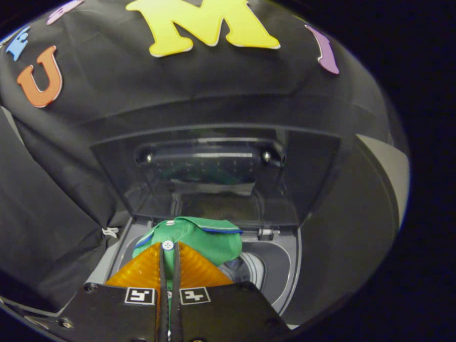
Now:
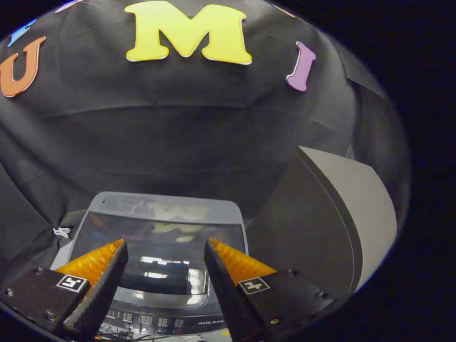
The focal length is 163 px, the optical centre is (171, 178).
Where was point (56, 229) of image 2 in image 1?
[104, 230]
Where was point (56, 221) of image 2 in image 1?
[105, 221]
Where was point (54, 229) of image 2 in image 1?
[103, 229]
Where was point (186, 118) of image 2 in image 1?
[229, 109]
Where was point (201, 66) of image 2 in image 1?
[230, 53]
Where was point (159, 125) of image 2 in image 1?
[203, 119]
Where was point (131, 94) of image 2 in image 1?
[167, 91]
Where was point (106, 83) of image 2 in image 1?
[137, 83]
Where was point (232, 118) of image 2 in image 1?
[277, 106]
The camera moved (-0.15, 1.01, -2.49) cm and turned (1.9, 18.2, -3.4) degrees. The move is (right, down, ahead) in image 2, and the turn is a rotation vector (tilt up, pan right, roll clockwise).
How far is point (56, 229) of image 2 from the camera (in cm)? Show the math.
Same point in image 1: (104, 230)
Lens distortion: too large to triangulate
Estimated depth ≈ 78.9 cm
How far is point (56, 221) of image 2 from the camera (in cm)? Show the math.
Same point in image 1: (105, 221)
Lens distortion: too large to triangulate
Estimated depth ≈ 79.6 cm
